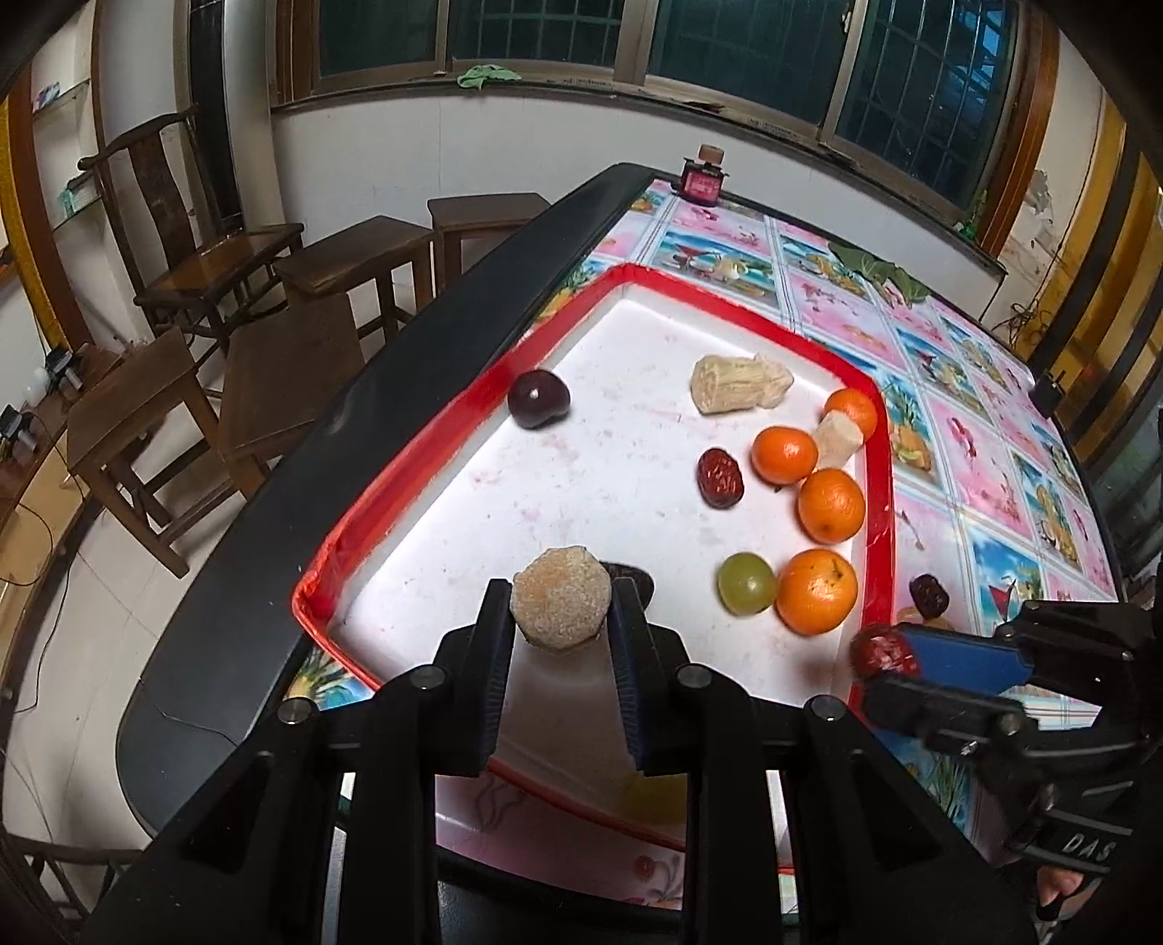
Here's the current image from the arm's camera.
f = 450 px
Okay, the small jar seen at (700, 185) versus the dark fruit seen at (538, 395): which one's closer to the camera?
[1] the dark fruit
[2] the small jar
[1] the dark fruit
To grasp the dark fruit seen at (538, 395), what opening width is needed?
30 mm
